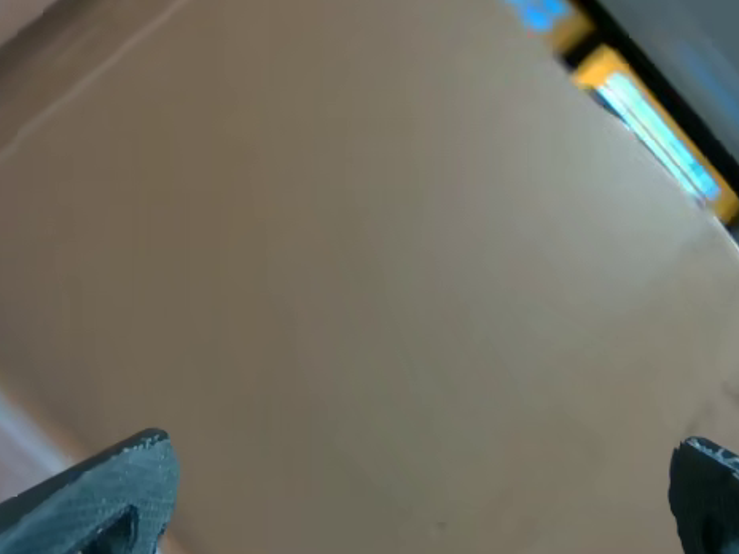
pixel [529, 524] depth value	25.0 inches.
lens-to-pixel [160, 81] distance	27.0 inches.
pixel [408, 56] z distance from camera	26.3 inches.
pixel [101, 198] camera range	26.8 inches.
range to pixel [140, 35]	27.2 inches.
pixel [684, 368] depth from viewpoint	25.0 inches.
